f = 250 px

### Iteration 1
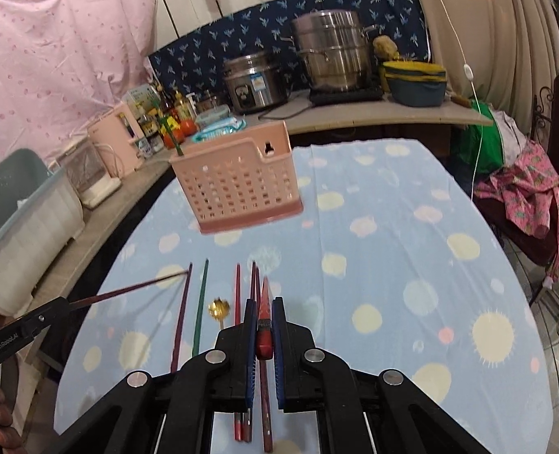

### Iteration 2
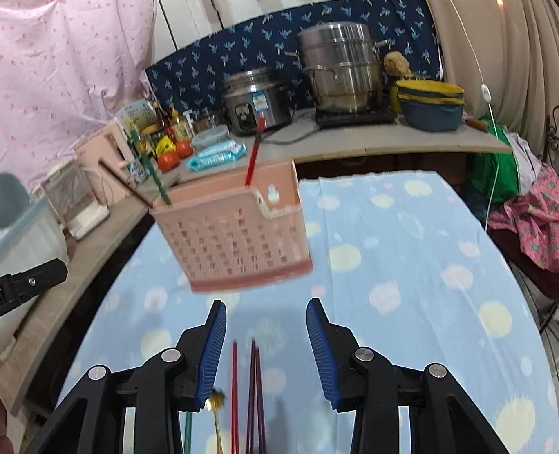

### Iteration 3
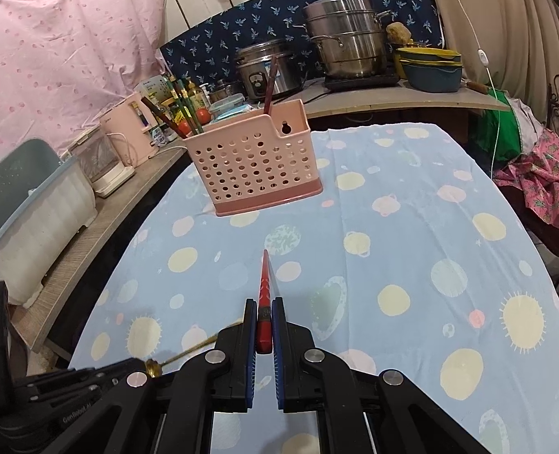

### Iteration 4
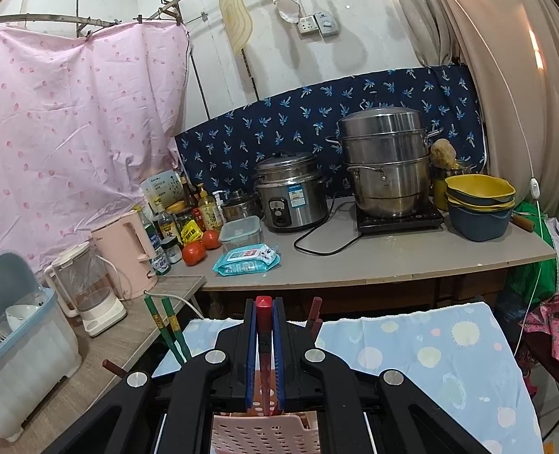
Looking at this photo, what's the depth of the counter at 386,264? About 59.1 centimeters.
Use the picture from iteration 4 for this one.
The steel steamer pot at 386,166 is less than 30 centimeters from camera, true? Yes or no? No.
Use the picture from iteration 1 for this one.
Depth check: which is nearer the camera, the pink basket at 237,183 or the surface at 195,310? The nearer one is the surface at 195,310.
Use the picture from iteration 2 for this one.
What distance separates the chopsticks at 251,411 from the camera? Roughly 20.7 centimeters from the viewpoint.
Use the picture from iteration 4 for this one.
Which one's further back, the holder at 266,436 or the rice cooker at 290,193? The rice cooker sits farther back.
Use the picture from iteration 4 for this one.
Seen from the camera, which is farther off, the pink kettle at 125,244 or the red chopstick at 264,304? The pink kettle is the farther one.
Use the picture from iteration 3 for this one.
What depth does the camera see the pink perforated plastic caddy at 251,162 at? The pink perforated plastic caddy at 251,162 sits about 37.0 centimeters away.
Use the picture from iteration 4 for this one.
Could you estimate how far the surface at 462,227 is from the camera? 59.1 centimeters or so.
